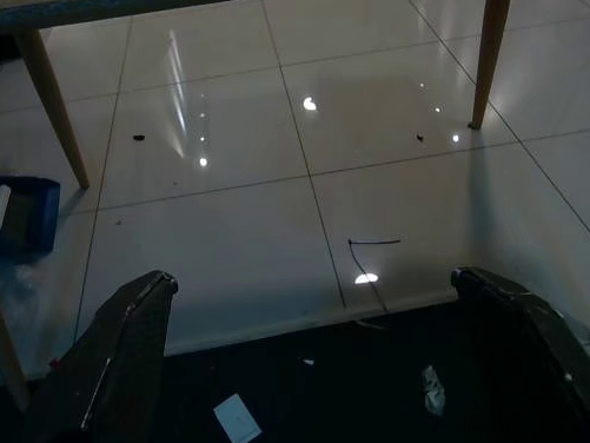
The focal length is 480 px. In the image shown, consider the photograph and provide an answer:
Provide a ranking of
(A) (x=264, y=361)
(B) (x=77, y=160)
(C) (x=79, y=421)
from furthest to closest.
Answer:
1. (B) (x=77, y=160)
2. (A) (x=264, y=361)
3. (C) (x=79, y=421)

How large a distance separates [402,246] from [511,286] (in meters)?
0.94

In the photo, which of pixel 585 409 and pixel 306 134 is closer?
pixel 585 409

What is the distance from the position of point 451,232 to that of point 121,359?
1060 millimetres

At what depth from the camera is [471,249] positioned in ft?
3.40

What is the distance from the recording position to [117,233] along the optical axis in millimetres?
1138

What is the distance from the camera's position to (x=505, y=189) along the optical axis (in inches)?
44.90

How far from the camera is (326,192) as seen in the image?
1174 millimetres

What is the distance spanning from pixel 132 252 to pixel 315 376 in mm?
511

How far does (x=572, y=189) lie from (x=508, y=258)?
277 millimetres

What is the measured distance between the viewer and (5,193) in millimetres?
1111

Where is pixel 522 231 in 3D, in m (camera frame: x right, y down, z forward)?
(0.494, 0.022, 1.058)

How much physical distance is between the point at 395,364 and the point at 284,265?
0.31 metres

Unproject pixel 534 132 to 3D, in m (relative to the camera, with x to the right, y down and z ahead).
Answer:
(0.620, -0.231, 1.262)

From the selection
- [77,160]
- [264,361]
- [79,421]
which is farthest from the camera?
[77,160]

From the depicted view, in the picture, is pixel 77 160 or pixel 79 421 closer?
pixel 79 421

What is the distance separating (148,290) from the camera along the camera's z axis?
0.11 m

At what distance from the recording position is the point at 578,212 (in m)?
1.08

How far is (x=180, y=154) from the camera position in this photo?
1.31m

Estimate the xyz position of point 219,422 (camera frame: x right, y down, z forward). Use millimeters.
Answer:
(-132, 352, 835)

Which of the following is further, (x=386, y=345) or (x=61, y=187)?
(x=61, y=187)

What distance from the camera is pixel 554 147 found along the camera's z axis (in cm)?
122.2

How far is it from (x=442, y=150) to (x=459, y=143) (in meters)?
0.05
